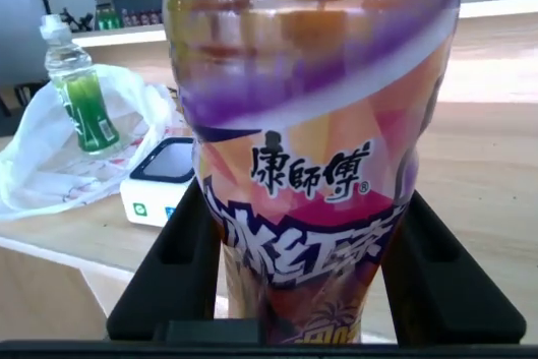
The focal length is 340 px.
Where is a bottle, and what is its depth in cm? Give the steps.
Location: (68, 63)
Endpoints: (58, 92), (96, 76)
Apparent span = sqrt((96 - 58)**2 + (92 - 76)**2) = 41 px
Actual span ~ 6.3 cm
Depth = focal length * actual span / apparent span = 340 * 6.3 / 41 = 52.2 cm
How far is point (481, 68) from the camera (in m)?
0.542
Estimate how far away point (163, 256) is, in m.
0.082
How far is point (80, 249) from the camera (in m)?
0.380
